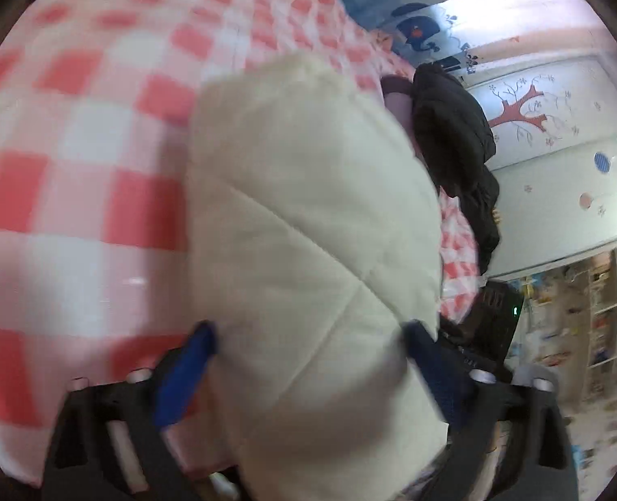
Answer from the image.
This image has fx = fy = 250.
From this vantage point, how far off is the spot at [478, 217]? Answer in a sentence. Along the camera's viewing axis, the spot at [478, 217] is 35.5 inches out.
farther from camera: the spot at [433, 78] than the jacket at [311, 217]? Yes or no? yes
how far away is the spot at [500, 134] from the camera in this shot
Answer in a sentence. The spot at [500, 134] is at a depth of 45.6 inches.
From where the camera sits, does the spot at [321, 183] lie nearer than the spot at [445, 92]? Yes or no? yes
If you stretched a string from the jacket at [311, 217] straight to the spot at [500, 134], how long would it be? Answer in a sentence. The distance of the jacket at [311, 217] from the spot at [500, 134] is about 71.2 inches.
